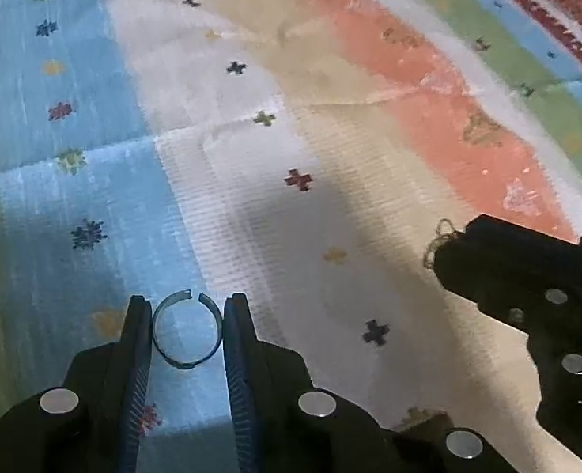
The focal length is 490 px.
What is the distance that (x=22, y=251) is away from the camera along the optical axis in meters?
0.26

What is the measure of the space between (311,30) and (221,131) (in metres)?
0.17

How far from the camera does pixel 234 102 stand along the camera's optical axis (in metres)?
0.35

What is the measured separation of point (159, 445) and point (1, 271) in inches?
5.34

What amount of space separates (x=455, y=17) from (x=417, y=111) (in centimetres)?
22.9

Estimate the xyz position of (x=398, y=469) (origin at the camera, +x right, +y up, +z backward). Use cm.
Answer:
(1.9, -3.8, -7.3)

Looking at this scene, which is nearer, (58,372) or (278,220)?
(58,372)

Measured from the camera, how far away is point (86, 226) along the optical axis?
0.905ft

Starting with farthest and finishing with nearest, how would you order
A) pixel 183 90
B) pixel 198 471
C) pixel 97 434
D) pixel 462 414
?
1. pixel 183 90
2. pixel 462 414
3. pixel 198 471
4. pixel 97 434

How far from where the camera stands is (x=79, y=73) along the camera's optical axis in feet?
1.12

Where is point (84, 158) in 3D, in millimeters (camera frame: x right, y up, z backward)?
(-137, 51, -300)

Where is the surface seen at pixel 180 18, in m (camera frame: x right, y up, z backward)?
(-0.095, 0.199, -0.405)

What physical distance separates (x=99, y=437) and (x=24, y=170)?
26.9 centimetres

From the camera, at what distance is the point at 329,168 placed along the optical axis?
338mm

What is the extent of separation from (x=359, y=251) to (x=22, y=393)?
21.3 cm

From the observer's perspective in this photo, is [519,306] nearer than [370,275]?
Yes

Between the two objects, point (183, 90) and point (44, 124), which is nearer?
point (44, 124)

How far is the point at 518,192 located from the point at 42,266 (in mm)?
362

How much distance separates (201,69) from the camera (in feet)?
1.21

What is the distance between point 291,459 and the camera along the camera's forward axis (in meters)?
0.07

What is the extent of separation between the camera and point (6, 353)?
22.0 centimetres

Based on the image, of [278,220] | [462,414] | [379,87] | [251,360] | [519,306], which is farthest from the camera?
[379,87]

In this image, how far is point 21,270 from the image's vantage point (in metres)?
0.25
